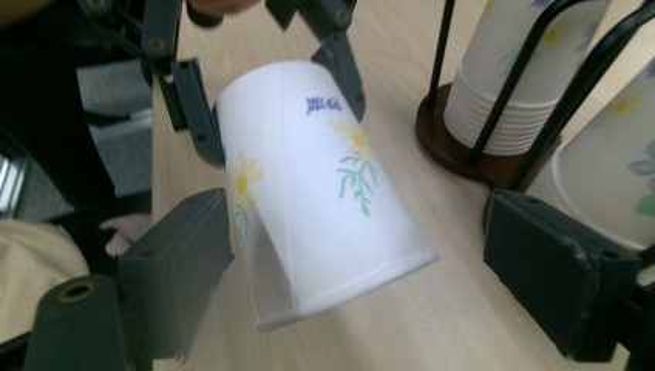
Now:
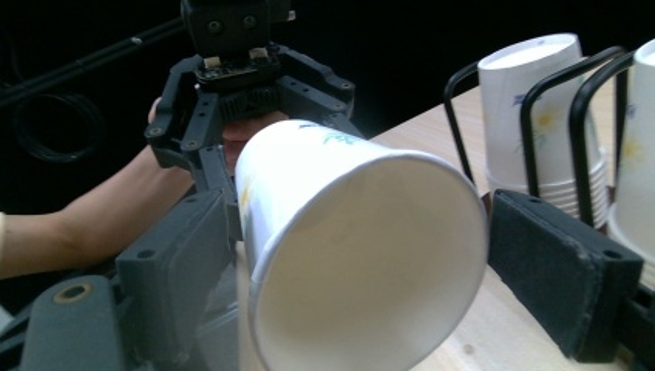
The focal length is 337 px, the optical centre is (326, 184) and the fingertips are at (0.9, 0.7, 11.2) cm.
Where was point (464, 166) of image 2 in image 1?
[438, 55]
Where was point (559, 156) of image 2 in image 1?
[546, 80]
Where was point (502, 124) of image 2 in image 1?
[507, 24]
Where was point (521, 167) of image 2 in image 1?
[500, 78]
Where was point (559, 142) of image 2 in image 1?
[553, 66]
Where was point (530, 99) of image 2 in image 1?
[556, 9]
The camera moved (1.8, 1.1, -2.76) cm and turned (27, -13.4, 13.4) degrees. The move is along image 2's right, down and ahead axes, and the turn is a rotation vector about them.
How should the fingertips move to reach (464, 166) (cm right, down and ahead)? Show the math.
Match in image 1: (438, 55)
Lens distortion: small
Without the rotation = (438, 55) rotated by (-27, 13.4, -13.4) degrees = (505, 183)
Shift in x = 505 - 464 = 41 px
Pixels from centre = 505 - 326 = 179 px
Depth = (focal length · move right - pixels from centre · move ahead) / shift = (337 · 1.8 - 179 · (-2.76)) / 41 = (606.6 - (-494.04)) / 41 = 1100.64 / 41 = 26.8 cm
Right of the camera = (x - centre x) · depth / focal length = (464 - 326) · 26.8 / 337 = 11.0 cm
Down from the camera = (y - centre y) · depth / focal length = (166 - 184) · 26.8 / 337 = -1.4 cm
From the fingertips = (right, down, depth) - fingertips = (11.0, -1.4, 26.8) - (0.9, 0.7, 11.2) = (10.1, -2.1, 15.6) cm
Between the fingers? no
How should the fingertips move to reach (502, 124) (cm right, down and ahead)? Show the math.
Match in image 1: (507, 24)
Lens distortion: small
Without the rotation = (507, 24) rotated by (-27, 13.4, -13.4) degrees = (563, 137)
Shift in x = 563 - 502 = 61 px
Pixels from centre = 563 - 326 = 237 px
Depth = (focal length · move right - pixels from centre · move ahead) / shift = (337 · 1.8 - 237 · (-2.76)) / 61 = (606.6 - (-654.12)) / 61 = 1260.72 / 61 = 20.7 cm
Right of the camera = (x - centre x) · depth / focal length = (502 - 326) · 20.7 / 337 = 10.8 cm
Down from the camera = (y - centre y) · depth / focal length = (124 - 184) · 20.7 / 337 = -3.7 cm
From the fingertips = (right, down, depth) - fingertips = (10.8, -3.7, 20.7) - (0.9, 0.7, 11.2) = (9.9, -4.4, 9.5) cm
Between the fingers? no
